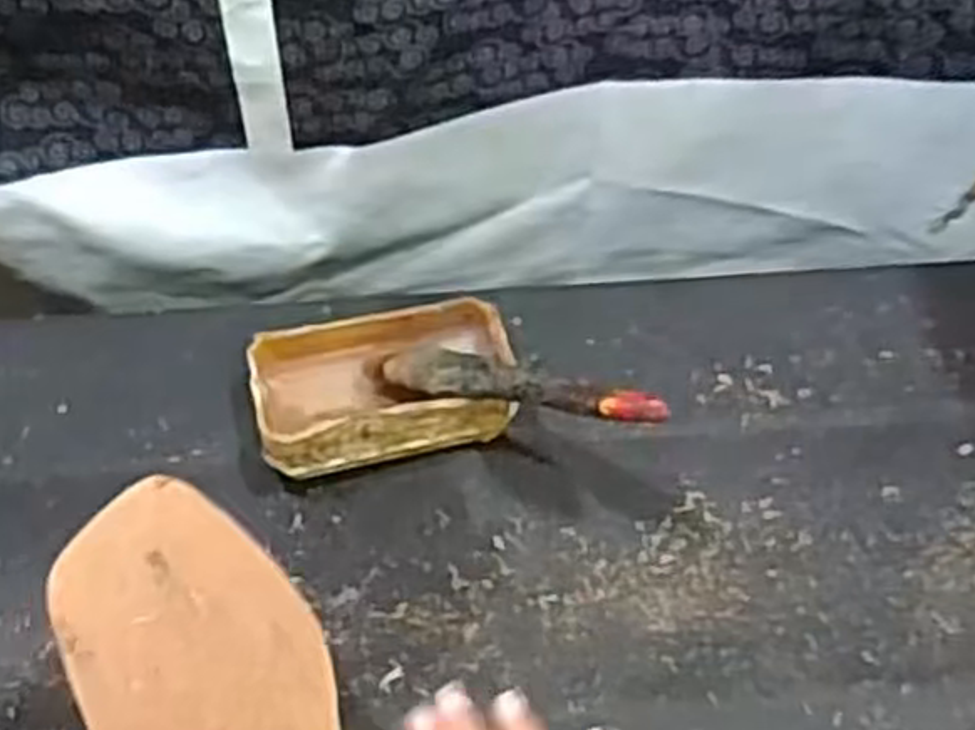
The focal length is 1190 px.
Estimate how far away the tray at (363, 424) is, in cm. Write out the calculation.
Edge pixels: (252, 409), (513, 364)
Real size ≈ 13.2 cm
Size in the image = √((513 - 252)² + (409 - 364)²) = 265 px
Distance = focal length × real size / size in the image = 1190 × 13.2 / 265 = 59.3 cm
